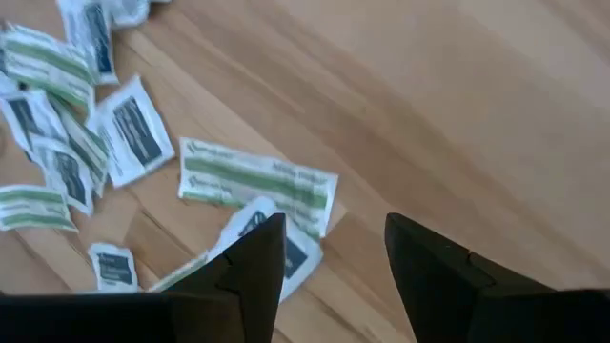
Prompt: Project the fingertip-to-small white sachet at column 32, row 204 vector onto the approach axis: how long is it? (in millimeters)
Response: Around 119 mm forward.

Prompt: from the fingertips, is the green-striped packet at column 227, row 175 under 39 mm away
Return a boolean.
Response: false

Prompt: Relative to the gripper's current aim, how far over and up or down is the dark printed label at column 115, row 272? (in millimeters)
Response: Slide 151 mm left and 90 mm down.

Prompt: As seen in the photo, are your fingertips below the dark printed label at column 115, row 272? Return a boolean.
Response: False.

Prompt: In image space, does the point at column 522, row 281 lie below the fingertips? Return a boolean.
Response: True.

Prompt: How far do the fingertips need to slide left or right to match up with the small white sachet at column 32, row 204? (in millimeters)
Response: Should be 227 mm left.

